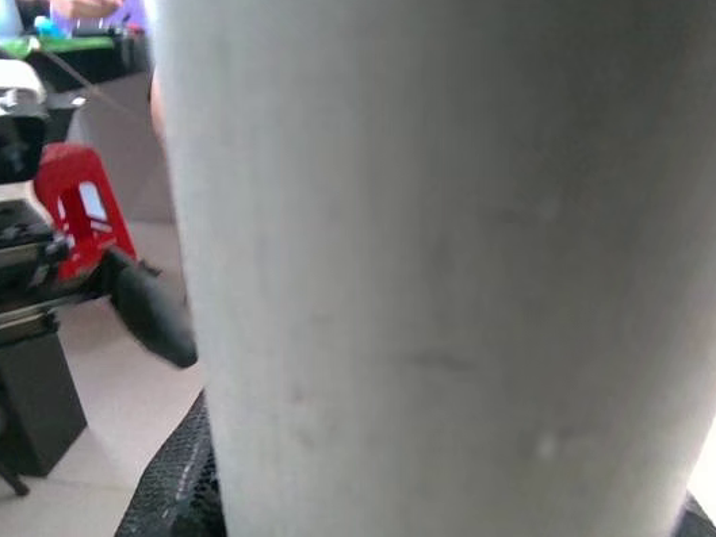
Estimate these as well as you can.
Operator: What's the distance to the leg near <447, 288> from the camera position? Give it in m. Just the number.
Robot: 0.047
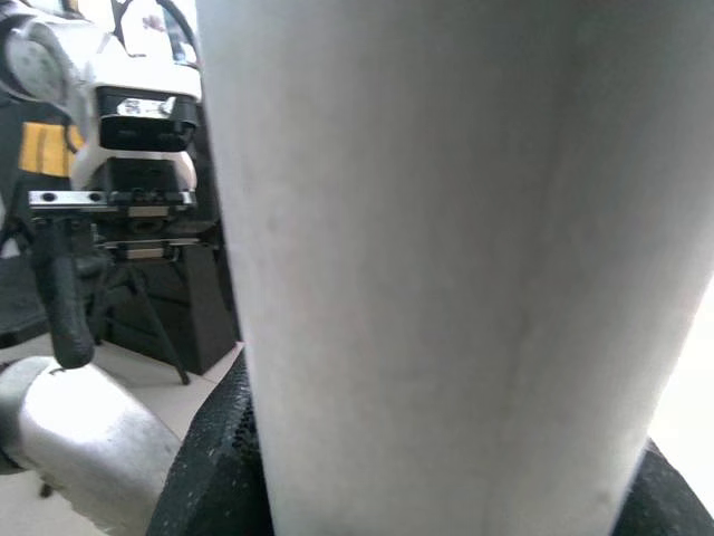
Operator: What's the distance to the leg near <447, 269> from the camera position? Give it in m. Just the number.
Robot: 0.046
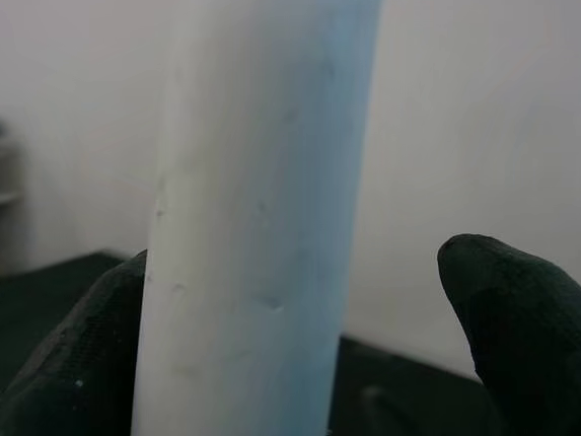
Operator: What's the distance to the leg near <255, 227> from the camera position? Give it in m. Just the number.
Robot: 0.055
